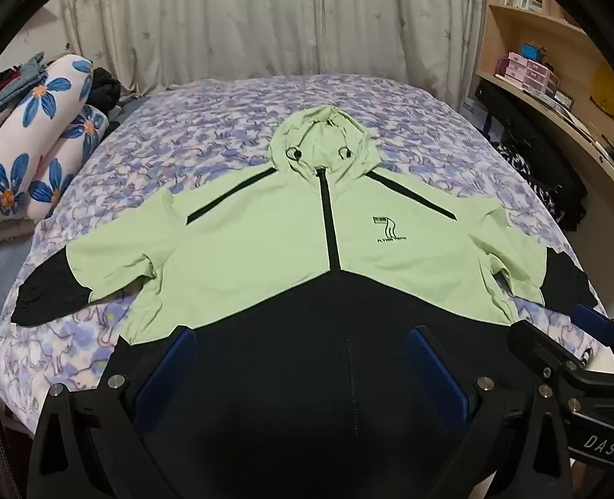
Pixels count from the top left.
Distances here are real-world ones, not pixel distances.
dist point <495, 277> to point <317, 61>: 134.8 cm
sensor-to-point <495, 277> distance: 34.6 cm
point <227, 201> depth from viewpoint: 42.8 cm
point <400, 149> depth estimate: 59.5 cm
